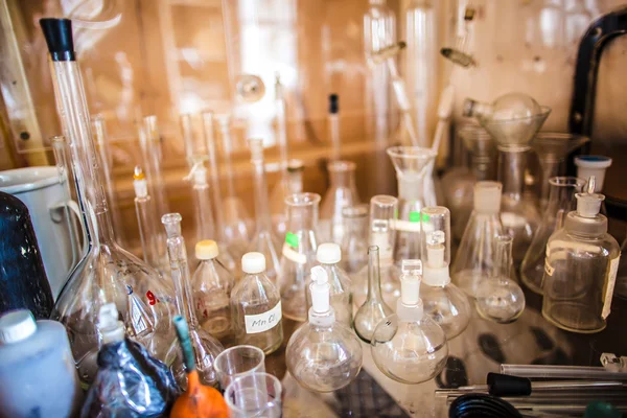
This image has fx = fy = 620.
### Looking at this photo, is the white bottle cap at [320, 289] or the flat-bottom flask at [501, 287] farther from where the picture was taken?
flat-bottom flask

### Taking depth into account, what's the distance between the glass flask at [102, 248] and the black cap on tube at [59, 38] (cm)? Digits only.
19.8

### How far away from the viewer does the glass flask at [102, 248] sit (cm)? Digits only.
60.0

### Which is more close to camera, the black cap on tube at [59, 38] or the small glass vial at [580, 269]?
black cap on tube

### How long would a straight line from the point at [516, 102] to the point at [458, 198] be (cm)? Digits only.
16.8

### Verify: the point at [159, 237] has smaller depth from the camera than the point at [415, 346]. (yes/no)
No

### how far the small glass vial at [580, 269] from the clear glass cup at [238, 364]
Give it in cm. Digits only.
36.6

